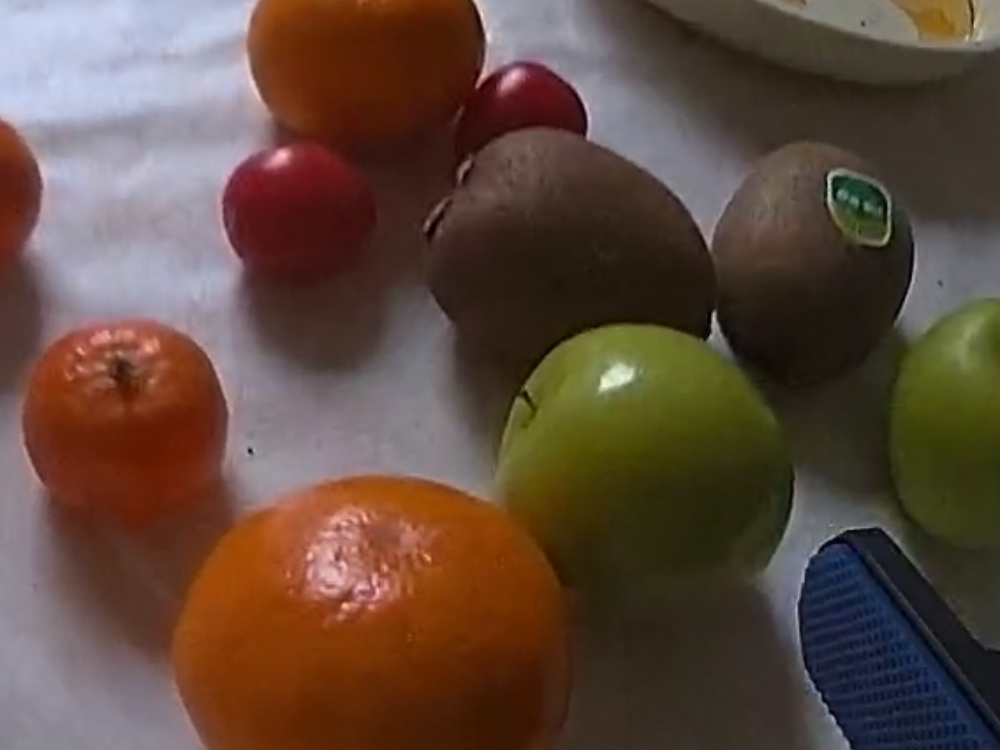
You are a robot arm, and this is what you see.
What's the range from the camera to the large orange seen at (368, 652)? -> Roughly 13.6 centimeters from the viewpoint.
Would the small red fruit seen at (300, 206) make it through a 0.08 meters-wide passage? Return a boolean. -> true
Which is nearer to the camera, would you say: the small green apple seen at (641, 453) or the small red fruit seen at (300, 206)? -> The small green apple is in front.
